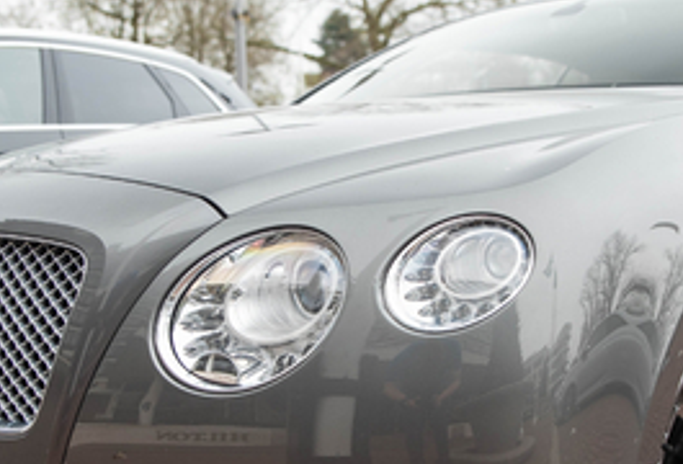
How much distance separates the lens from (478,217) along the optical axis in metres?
1.66

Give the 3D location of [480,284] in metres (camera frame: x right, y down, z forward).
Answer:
(0.20, 0.08, 1.61)

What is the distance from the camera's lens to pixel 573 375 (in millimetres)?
1596

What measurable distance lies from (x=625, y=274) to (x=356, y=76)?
1.91m

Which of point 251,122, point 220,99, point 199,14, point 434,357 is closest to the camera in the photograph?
point 434,357

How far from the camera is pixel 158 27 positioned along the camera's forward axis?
101ft

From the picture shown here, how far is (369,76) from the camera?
340 cm

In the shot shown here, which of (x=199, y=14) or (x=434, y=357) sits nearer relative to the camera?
(x=434, y=357)

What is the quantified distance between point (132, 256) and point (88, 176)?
33cm

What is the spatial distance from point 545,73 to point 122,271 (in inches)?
62.2

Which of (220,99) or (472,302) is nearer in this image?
(472,302)

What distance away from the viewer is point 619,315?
166cm

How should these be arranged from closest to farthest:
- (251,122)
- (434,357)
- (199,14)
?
(434,357)
(251,122)
(199,14)

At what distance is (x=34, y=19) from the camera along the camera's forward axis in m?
31.0

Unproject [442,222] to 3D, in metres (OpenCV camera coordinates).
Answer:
(0.15, -0.01, 1.66)

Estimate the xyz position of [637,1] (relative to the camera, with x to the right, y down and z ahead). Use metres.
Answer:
(0.86, -0.67, 3.20)

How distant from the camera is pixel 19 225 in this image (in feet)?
6.19

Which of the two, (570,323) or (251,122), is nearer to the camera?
(570,323)

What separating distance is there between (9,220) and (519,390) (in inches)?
36.8

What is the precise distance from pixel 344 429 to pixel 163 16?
30328mm

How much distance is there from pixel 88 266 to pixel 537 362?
28.2 inches

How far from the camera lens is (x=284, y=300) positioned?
5.41ft

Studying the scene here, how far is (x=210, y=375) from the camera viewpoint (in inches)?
64.0
